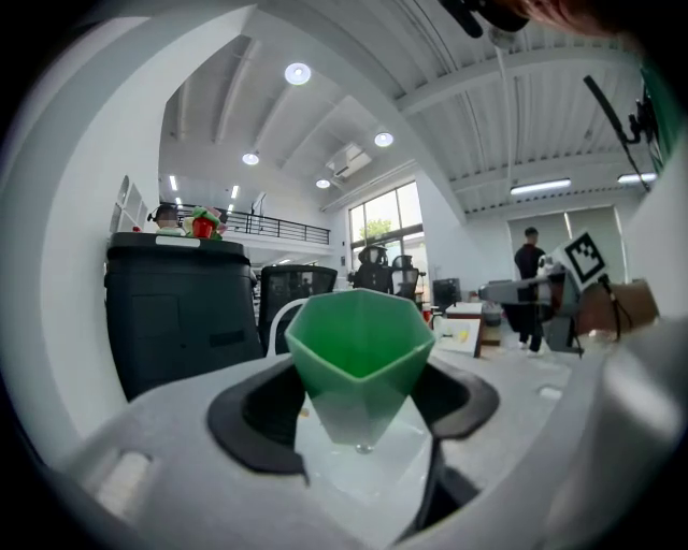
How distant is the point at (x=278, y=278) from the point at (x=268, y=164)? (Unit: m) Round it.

6.7

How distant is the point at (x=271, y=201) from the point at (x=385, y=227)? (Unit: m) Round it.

4.6

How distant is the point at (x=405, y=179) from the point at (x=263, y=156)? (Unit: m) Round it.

5.4

